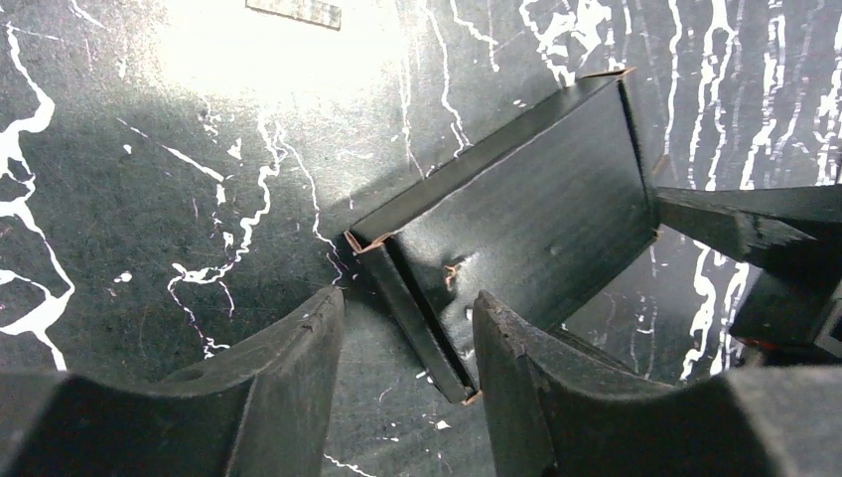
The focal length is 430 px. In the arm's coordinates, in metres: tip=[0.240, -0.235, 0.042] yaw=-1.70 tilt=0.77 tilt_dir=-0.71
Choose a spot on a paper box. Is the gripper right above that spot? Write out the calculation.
Paper box: pixel (526, 214)
Spot straight below the gripper: (404, 292)
Error right in the image ≈ 0.050 m
Error up in the image ≈ 0.024 m
Image right, in the arm's axes = (cos(yaw), sin(yaw)) = (cos(-1.70), sin(-1.70)) = (-0.129, -0.992)
Image up, in the arm's axes = (-sin(yaw), cos(yaw)) = (0.992, -0.129)
Move = error right × image right + error up × image up = 0.050 × (-0.129, -0.992) + 0.024 × (0.992, -0.129) = (0.017, -0.053) m
New position = tip + move = (0.240, -0.235) + (0.017, -0.053) = (0.257, -0.288) m
Length of the move = √(0.017² + (-0.053)²) = 0.056 m
Lined up (within 0.02 m)? 0.056 ≥ 0.02, so no
